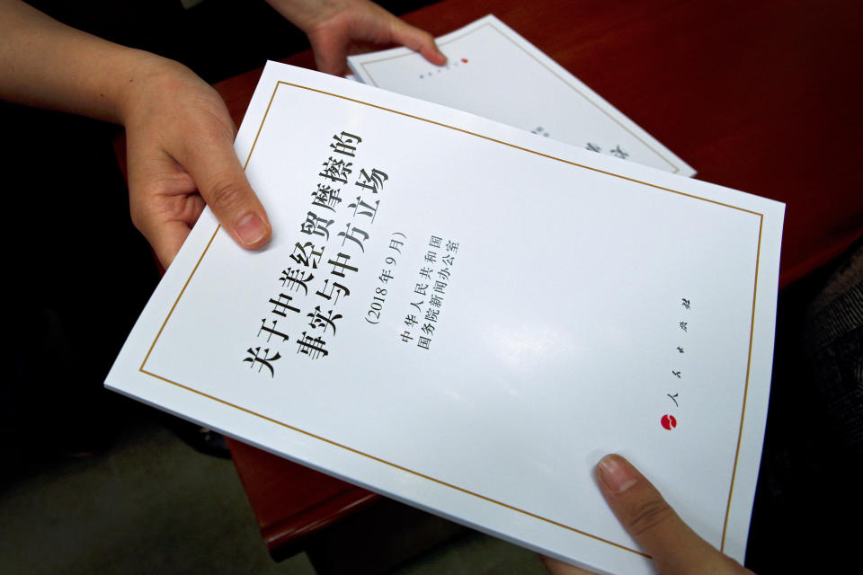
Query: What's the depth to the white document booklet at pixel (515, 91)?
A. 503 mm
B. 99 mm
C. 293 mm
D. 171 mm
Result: C
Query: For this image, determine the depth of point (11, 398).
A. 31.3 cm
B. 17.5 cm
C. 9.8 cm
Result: A
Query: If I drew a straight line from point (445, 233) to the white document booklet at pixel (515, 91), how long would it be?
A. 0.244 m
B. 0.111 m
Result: B
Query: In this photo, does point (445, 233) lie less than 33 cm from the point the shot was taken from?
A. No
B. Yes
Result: B
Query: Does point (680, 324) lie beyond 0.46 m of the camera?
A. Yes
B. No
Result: B
